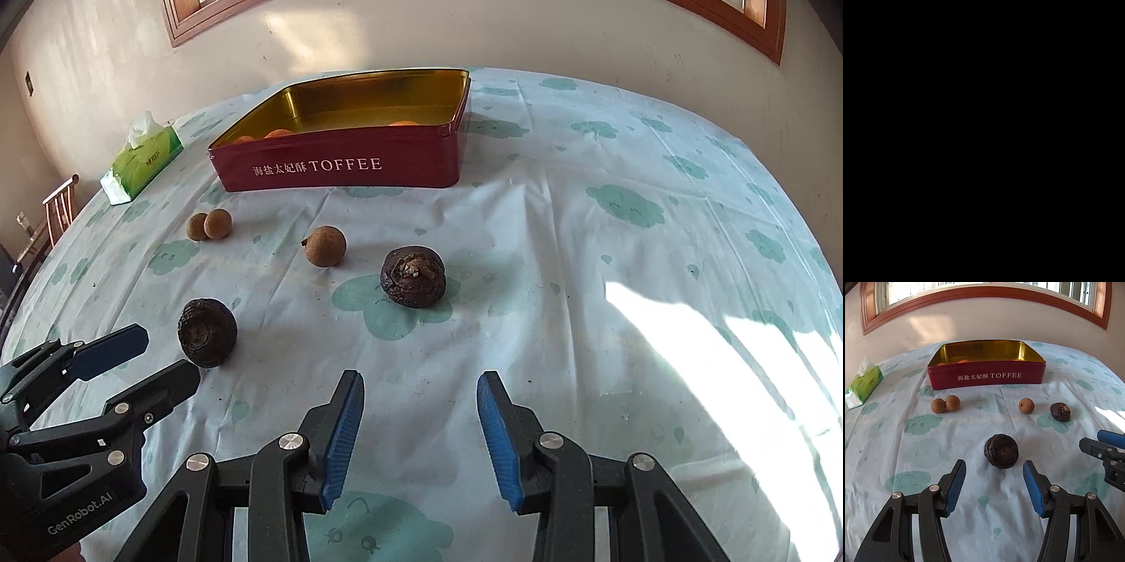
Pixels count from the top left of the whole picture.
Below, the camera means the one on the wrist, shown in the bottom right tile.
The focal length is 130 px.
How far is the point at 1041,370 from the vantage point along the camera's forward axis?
234 millimetres

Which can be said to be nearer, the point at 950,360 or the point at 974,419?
the point at 974,419

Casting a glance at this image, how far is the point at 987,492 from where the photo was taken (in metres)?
0.125

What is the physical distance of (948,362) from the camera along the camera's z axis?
1.126ft

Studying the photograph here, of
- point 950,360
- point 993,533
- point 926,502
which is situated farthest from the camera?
point 950,360

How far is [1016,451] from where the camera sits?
5.42 inches

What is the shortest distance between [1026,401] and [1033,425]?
37 mm

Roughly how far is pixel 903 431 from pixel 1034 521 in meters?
0.214

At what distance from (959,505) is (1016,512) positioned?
5.8cm

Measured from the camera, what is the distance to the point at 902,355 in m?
0.463

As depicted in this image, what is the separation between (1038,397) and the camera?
0.742 feet

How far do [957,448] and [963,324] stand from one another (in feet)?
2.108

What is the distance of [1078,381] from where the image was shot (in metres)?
0.275

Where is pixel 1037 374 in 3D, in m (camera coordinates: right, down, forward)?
(0.105, -0.097, 0.241)

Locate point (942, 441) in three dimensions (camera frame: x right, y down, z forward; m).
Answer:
(-0.057, 0.025, 0.170)

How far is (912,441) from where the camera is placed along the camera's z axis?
0.169 m

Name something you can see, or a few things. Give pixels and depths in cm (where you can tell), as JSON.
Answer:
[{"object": "red toffee tin", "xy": [987, 377], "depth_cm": 24.0}, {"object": "flowered cloth", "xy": [885, 454], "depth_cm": 15.4}, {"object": "green tissue pack", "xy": [863, 385]}]

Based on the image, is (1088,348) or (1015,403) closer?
(1015,403)
